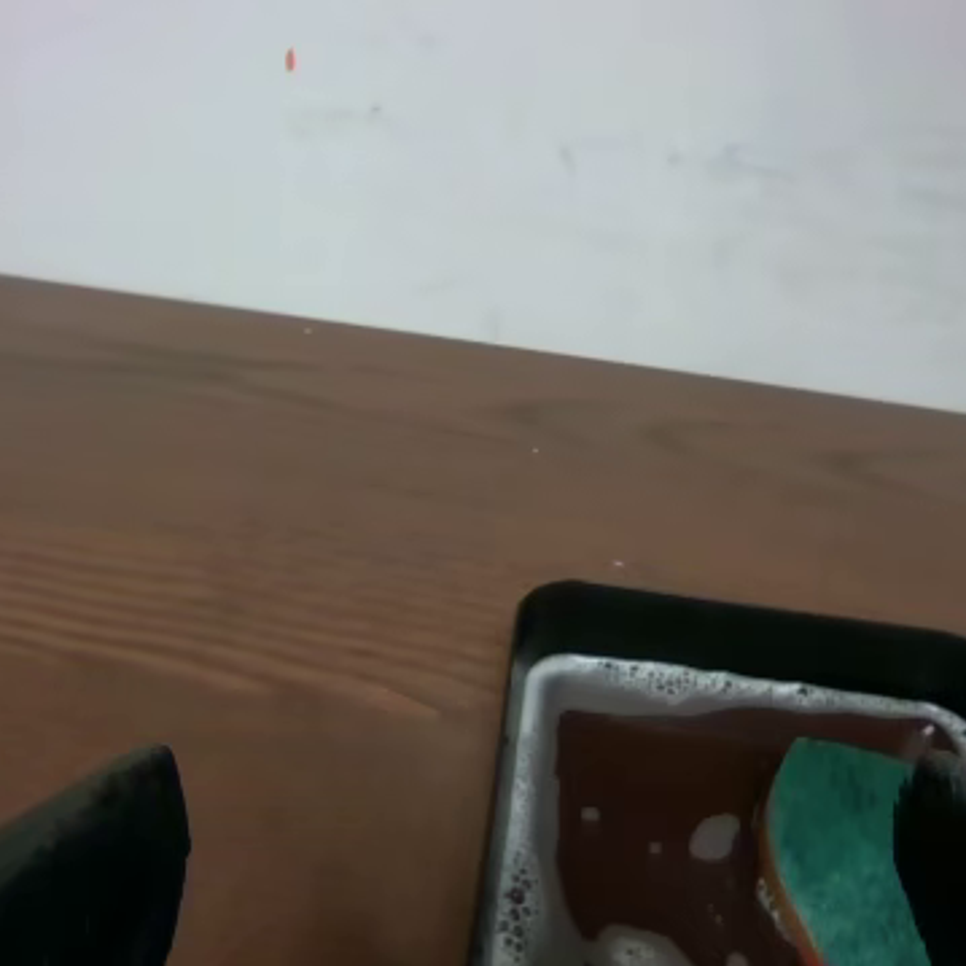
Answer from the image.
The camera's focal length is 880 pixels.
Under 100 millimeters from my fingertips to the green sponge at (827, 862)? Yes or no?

No.

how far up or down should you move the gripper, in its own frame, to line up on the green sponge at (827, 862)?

135 millimeters down.

